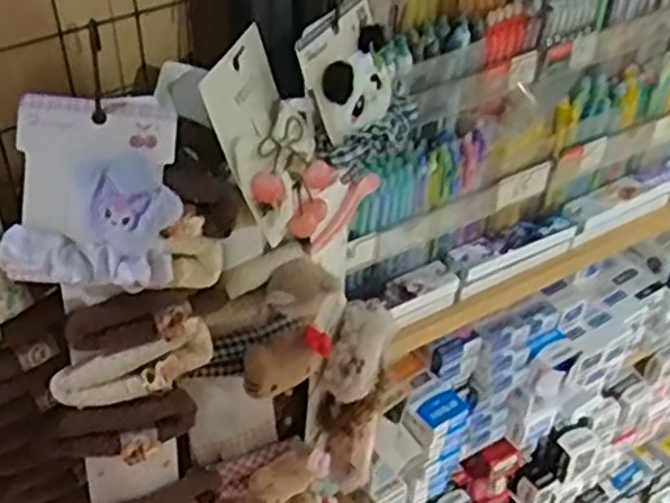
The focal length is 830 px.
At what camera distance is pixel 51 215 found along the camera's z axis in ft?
1.374

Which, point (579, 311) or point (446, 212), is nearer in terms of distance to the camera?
point (446, 212)

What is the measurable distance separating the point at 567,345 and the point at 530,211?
0.531 ft

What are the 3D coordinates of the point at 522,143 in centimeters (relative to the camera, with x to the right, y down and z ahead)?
(17.9, -10.4, 82.2)

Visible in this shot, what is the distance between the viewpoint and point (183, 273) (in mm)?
474

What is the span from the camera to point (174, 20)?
483mm

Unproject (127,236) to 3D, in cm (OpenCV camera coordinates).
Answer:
(-10.5, -0.8, 40.9)

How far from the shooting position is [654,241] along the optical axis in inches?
42.00

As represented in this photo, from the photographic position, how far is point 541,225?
87.3 cm

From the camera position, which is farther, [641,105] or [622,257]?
[622,257]

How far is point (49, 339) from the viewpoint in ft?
1.593

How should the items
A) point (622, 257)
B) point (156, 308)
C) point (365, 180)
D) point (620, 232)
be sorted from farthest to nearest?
point (622, 257), point (620, 232), point (365, 180), point (156, 308)

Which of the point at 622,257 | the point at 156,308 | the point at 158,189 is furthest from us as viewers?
the point at 622,257

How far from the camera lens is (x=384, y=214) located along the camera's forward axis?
0.733m

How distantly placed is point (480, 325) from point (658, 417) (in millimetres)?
581

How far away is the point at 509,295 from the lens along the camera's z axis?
0.907 metres

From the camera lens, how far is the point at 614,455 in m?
1.217

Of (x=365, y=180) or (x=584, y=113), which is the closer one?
(x=365, y=180)

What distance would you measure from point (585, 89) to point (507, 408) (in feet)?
1.214

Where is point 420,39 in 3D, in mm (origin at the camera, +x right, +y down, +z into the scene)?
(72, -181, 718)

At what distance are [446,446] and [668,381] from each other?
594 millimetres

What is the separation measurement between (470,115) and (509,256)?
0.503 ft

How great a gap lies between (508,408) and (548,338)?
106 mm
